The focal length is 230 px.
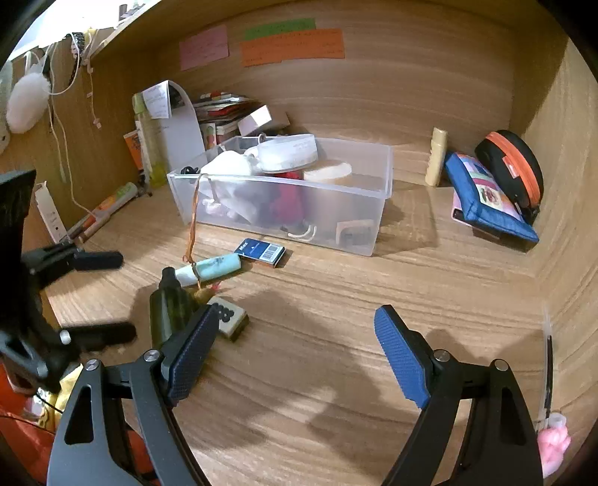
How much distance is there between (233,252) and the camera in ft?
0.778

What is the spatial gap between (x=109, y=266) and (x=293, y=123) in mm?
402

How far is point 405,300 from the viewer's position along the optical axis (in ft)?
0.596

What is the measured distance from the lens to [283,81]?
36.2 cm

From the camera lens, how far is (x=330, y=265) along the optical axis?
222 mm

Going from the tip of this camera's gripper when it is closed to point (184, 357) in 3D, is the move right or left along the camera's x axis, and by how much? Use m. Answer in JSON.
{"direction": "left", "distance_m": 0.041}

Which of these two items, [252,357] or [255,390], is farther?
[252,357]

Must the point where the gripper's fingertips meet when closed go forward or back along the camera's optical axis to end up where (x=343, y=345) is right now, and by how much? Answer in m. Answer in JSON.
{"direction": "forward", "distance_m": 0.029}

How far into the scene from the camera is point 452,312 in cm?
16.4

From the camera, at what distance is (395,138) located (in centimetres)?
35.8

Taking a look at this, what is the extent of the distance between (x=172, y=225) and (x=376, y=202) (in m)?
0.275

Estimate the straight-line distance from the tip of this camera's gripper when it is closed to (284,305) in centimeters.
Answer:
6.3

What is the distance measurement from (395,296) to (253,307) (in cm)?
12.3

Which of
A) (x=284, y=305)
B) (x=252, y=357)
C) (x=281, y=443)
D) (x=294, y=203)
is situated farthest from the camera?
(x=294, y=203)

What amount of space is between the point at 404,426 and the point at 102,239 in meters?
0.470

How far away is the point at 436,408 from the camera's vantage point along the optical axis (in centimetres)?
4.5

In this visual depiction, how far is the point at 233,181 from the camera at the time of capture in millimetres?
223

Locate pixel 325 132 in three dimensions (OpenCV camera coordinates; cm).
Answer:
(5.9, -22.3, 40.4)

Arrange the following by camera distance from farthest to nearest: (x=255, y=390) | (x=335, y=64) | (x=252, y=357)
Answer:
(x=335, y=64) → (x=252, y=357) → (x=255, y=390)

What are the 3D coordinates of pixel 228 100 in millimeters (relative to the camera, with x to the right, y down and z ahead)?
(-122, -274, 353)

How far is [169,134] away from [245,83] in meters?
0.189

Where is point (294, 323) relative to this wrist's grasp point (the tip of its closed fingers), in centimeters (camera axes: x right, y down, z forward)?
(-0.2, 2.3, 4.7)

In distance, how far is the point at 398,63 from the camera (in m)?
0.265

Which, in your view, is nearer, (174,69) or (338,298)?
(338,298)

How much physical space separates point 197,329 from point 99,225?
1.387ft

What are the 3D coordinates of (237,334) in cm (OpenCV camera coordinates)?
(-4.5, 6.8, 17.1)

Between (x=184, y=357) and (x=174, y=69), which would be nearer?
(x=184, y=357)
